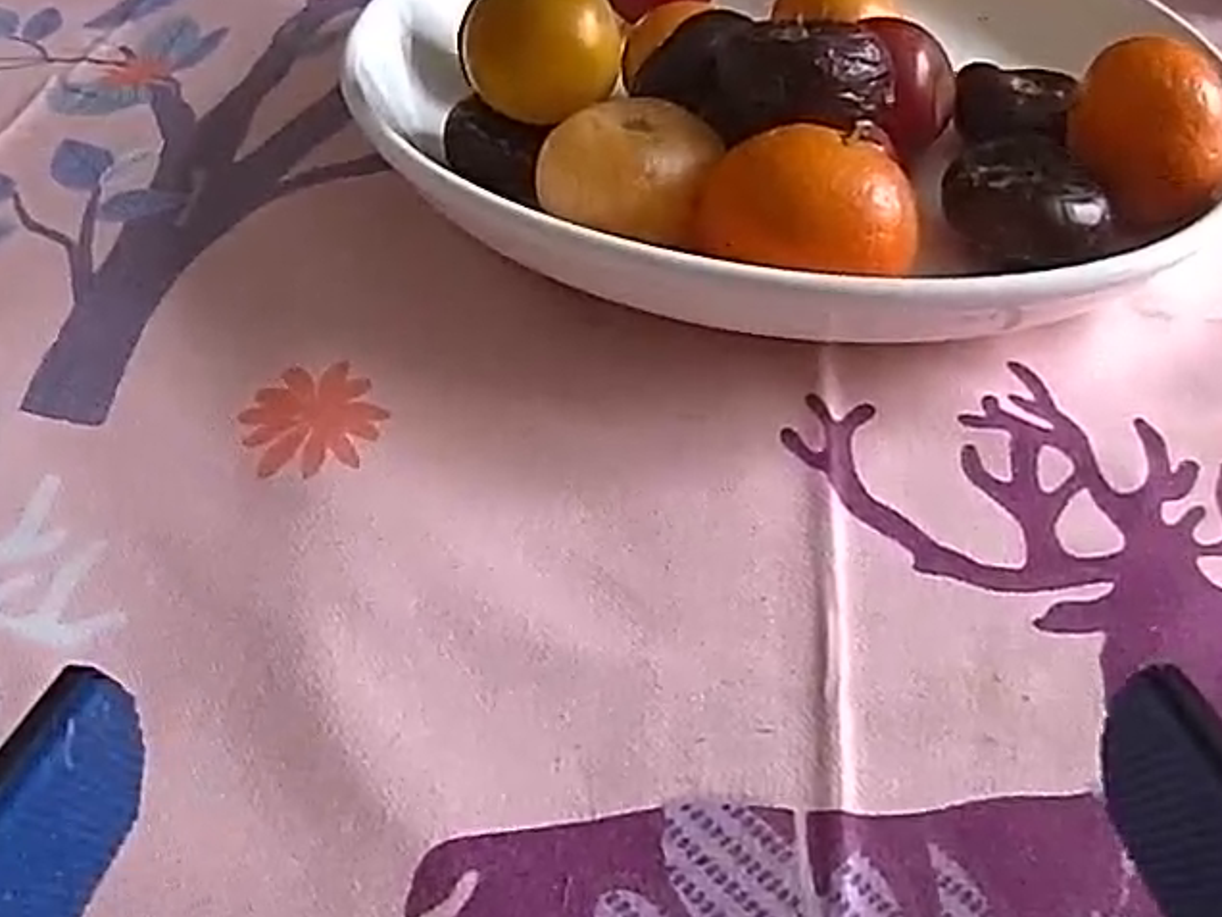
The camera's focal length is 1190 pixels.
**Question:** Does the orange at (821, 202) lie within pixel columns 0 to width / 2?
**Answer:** no

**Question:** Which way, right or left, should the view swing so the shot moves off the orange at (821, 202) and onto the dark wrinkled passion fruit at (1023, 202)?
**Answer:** right

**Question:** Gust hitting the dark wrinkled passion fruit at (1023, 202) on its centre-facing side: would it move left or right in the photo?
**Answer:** right

